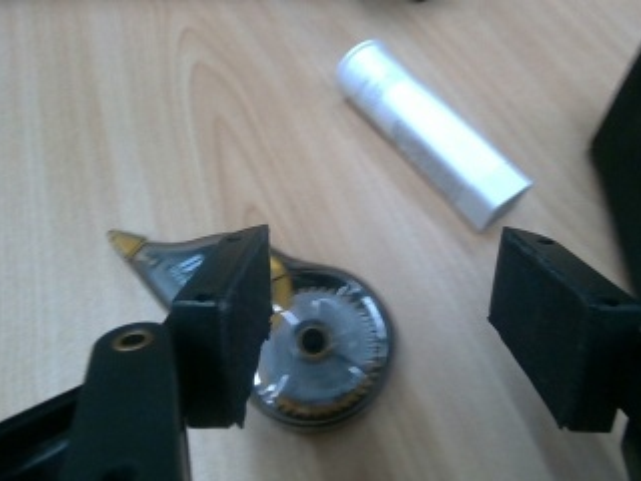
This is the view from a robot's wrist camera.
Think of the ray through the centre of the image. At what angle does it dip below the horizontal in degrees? 60
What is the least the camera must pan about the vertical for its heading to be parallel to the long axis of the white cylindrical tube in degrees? 37
